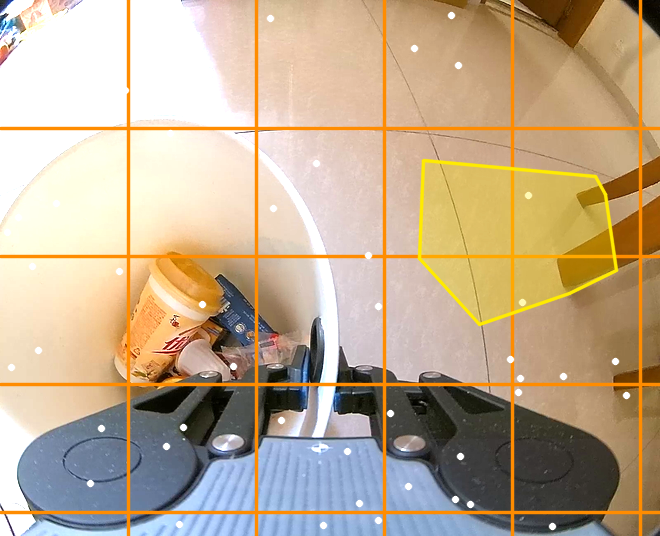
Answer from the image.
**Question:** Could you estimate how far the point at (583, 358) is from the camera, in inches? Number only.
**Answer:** 17

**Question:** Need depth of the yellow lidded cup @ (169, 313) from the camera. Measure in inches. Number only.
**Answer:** 9

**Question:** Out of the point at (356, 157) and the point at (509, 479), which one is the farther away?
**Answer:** point at (356, 157)

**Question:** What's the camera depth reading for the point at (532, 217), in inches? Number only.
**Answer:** 19

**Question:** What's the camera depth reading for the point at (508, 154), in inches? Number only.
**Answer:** 21

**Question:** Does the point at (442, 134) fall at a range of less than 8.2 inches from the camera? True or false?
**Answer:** false

